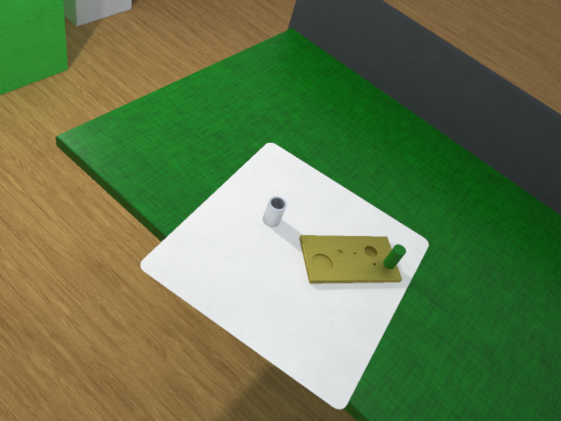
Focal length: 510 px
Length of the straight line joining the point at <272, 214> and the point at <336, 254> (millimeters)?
140
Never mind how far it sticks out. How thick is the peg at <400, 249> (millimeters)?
24
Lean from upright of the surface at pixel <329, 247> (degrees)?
90
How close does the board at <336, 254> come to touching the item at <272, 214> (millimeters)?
46
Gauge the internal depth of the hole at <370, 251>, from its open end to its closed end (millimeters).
9
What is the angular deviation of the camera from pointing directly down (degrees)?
42
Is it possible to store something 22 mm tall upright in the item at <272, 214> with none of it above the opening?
Yes.
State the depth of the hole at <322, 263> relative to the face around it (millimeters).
4
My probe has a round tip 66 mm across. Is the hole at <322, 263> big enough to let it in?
No.
